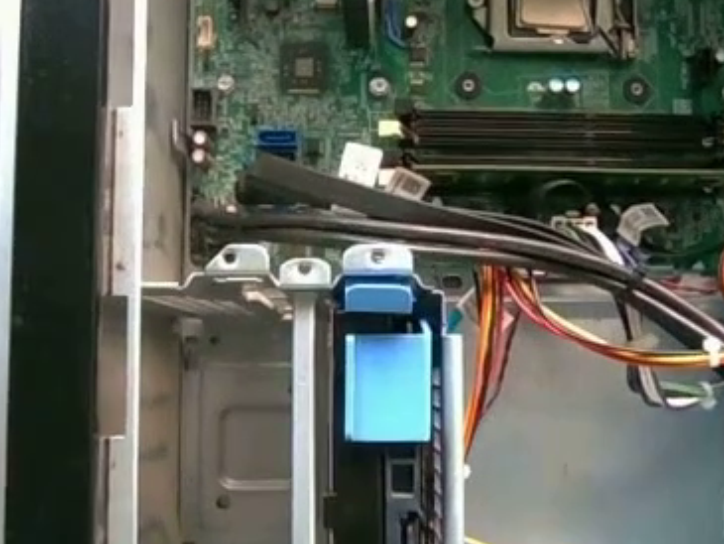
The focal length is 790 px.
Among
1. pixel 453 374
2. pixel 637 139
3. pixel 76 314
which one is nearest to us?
pixel 76 314

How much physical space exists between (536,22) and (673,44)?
0.064 meters

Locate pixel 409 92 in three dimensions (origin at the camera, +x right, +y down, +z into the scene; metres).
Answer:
(0.021, -0.077, 0.342)

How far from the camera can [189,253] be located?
32.9 cm

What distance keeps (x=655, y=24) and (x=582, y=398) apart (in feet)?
0.557

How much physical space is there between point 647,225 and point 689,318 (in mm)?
69

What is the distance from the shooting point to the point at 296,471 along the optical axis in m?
0.192

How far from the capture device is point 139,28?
7.50 inches

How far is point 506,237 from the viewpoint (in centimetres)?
26.8

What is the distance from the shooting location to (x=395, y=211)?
26.7cm

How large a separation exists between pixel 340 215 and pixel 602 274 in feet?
0.310

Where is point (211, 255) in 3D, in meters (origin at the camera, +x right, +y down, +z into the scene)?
(-0.061, -0.007, 0.325)

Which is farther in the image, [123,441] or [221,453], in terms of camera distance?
[221,453]

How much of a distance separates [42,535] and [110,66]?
10.6cm

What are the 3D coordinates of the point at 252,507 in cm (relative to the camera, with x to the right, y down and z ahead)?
(-4.7, 10.1, 33.6)

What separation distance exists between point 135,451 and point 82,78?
8.5 cm

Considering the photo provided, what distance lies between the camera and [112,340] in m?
0.179

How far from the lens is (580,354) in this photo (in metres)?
0.348

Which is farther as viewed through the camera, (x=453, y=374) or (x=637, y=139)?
(x=637, y=139)

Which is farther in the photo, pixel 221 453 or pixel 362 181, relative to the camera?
pixel 221 453

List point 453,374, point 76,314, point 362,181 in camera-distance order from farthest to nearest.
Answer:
point 362,181, point 453,374, point 76,314

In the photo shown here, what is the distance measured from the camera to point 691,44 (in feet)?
1.137

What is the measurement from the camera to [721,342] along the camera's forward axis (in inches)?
9.90
